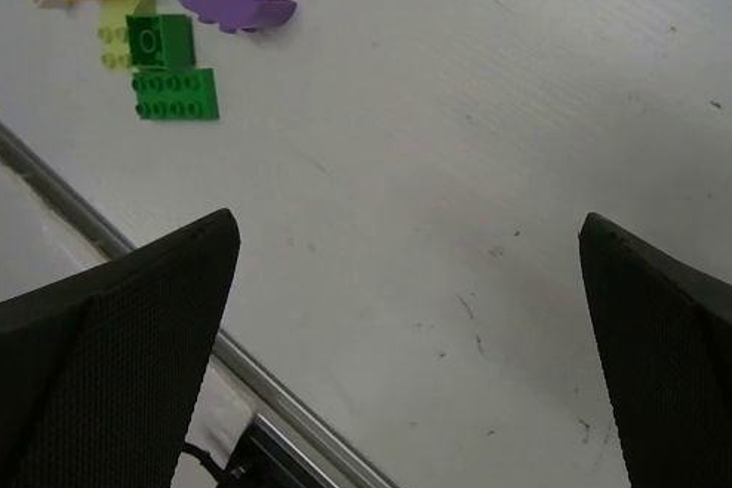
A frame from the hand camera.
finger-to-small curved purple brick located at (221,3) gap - 210 millimeters
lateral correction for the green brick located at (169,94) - left
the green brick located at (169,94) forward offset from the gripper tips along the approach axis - 182 millimeters
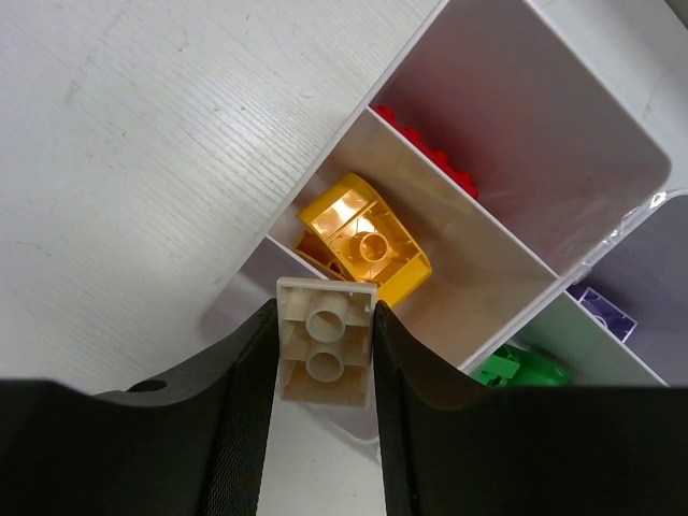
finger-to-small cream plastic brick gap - 8 millimeters
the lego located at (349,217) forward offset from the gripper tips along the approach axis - 49 millimeters
